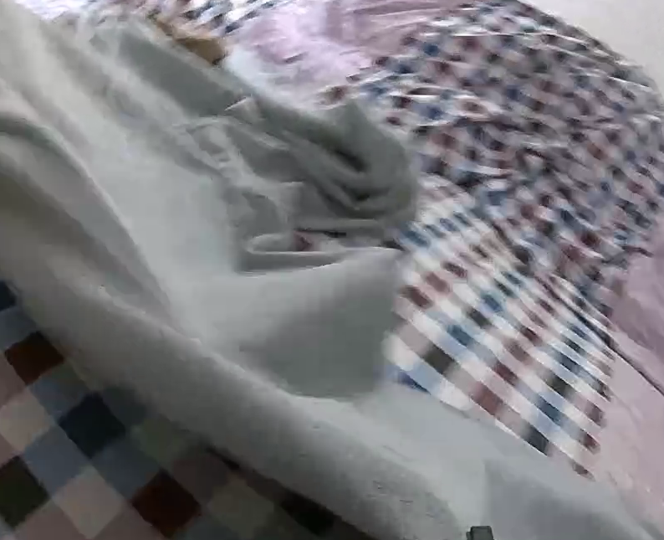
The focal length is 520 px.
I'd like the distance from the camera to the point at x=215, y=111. 51.7 cm.
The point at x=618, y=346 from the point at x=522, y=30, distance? 64.7 cm.
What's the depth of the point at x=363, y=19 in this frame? 90.9 cm.
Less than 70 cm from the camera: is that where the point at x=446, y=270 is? Yes.
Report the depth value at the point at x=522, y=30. 88.0 cm.
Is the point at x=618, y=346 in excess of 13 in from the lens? Yes.
